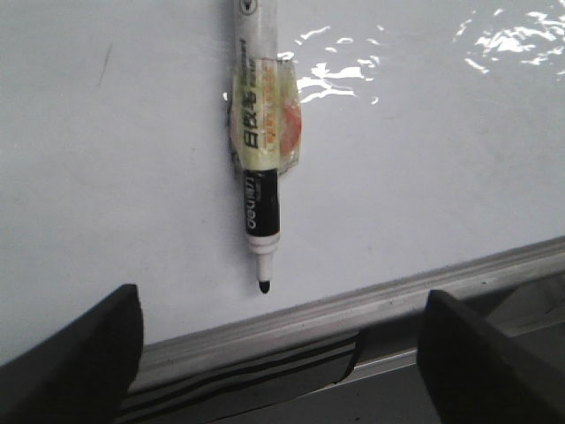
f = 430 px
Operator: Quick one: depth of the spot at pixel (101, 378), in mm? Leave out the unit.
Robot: 81
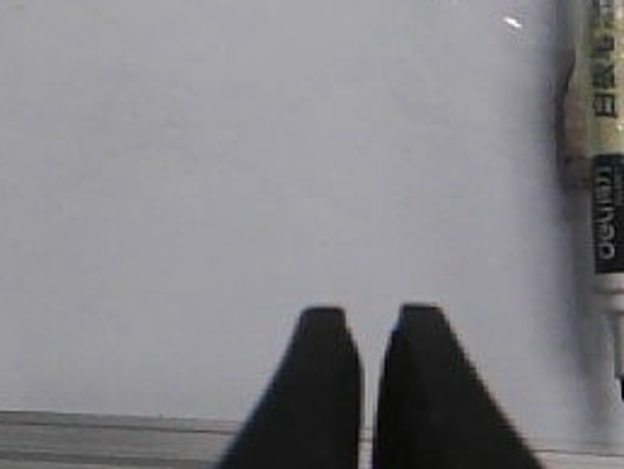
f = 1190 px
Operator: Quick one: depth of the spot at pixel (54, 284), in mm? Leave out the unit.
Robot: 301
